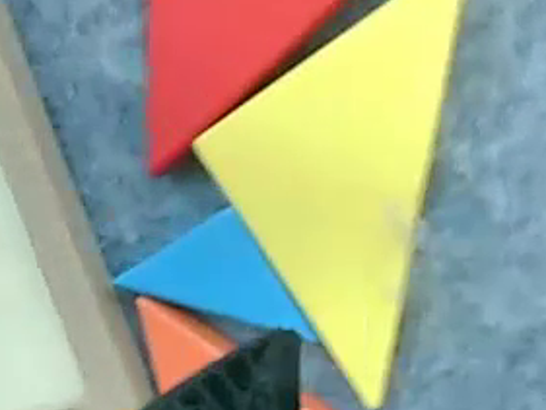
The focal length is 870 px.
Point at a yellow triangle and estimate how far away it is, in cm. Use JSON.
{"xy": [321, 160], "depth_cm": 17.9}
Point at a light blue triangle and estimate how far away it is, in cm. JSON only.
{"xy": [212, 273], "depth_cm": 18.7}
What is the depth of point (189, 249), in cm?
18.8
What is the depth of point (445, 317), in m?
0.186
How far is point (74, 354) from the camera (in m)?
0.194
